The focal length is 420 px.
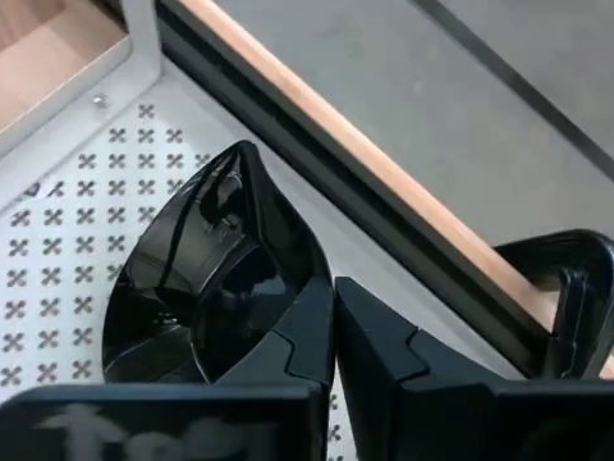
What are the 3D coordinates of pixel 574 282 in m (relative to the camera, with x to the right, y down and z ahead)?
(0.116, 0.022, 0.181)

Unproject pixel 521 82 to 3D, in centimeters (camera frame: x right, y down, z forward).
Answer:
(70.9, -49.0, 138.0)

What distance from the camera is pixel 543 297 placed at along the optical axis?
0.625 ft

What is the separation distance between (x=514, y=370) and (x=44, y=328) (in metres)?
0.188

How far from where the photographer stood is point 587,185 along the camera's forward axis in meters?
1.346

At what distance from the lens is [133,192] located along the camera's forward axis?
0.166 metres

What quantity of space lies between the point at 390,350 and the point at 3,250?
0.494 feet

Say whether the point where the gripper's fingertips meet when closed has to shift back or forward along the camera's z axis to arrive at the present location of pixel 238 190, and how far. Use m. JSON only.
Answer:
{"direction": "forward", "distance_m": 0.028}

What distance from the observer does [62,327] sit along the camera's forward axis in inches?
5.89

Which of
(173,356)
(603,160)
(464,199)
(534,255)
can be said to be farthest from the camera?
(603,160)

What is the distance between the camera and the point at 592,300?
0.173 meters

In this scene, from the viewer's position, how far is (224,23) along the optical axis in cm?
18.3

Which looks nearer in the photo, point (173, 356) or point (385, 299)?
point (173, 356)

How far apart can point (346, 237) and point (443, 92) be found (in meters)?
1.263

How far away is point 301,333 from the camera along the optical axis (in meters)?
0.074

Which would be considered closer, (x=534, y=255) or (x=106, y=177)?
(x=106, y=177)

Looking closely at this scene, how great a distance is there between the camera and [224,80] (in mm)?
170

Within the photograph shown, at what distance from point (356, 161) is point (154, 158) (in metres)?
0.083

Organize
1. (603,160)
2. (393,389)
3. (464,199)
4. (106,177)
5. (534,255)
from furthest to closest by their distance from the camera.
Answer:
(603,160) → (464,199) → (534,255) → (106,177) → (393,389)

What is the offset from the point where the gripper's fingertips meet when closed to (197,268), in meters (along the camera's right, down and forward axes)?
(-0.045, -0.006, 0.027)

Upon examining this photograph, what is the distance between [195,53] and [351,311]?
13.5cm

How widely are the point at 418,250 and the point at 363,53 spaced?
1222mm

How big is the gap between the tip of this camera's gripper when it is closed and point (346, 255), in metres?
0.070

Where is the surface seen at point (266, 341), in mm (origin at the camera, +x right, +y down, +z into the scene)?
(-7, 19, 72)

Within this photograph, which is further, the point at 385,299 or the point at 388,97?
the point at 388,97

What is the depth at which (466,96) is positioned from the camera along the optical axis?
4.308 ft

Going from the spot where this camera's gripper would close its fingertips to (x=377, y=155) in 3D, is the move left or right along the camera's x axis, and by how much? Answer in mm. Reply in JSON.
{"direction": "right", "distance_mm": 23}
